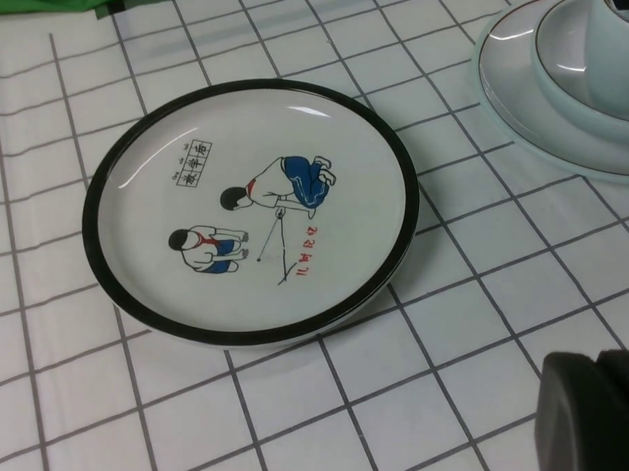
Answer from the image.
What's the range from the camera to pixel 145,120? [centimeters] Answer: about 38.7cm
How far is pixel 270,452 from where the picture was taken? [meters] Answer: about 0.293m
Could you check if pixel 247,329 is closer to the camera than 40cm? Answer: yes
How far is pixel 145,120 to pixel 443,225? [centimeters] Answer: about 19.2cm
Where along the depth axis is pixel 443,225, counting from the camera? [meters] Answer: about 0.359m
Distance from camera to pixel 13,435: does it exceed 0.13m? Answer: yes
